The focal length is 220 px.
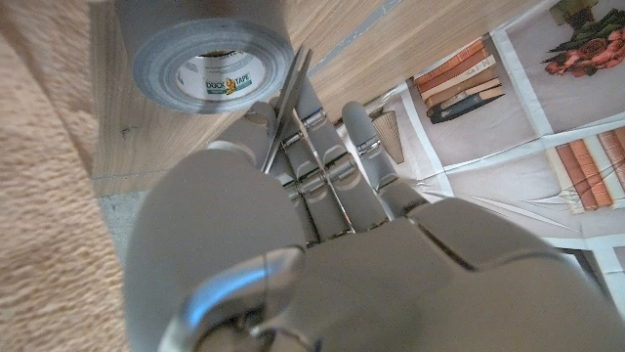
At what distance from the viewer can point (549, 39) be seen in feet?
1.113

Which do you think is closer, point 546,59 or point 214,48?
point 214,48

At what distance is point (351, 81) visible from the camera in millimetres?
407

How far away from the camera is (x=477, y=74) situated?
406 millimetres

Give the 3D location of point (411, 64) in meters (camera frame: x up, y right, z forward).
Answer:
(0.205, 0.198, 0.416)

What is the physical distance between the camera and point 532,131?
0.364 meters

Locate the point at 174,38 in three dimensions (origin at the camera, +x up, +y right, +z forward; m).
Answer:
(0.084, -0.086, 0.140)

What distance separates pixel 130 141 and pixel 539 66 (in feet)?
2.235

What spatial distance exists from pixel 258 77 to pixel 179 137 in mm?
268

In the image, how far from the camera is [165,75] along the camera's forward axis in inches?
6.71

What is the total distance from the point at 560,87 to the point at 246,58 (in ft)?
1.543

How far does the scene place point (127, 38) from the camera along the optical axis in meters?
0.151

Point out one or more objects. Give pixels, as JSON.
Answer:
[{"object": "blade", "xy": [284, 110]}]

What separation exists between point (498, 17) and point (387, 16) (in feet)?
0.749

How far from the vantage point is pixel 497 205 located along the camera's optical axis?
1.359 ft

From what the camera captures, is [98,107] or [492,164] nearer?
[98,107]

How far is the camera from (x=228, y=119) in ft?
1.319

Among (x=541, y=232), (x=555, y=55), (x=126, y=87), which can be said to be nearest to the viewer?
(x=126, y=87)
